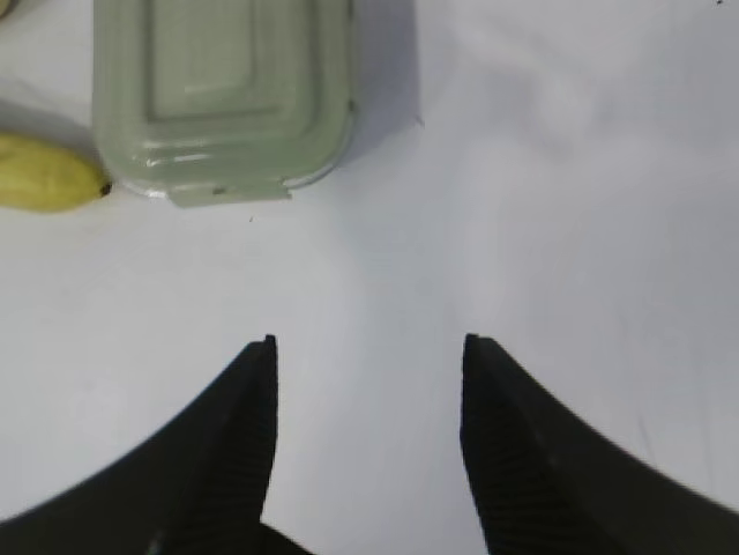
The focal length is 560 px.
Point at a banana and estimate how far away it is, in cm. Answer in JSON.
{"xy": [44, 178], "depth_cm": 25.6}
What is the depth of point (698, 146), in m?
0.271
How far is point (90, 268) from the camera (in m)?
0.278
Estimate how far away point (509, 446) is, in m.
0.088
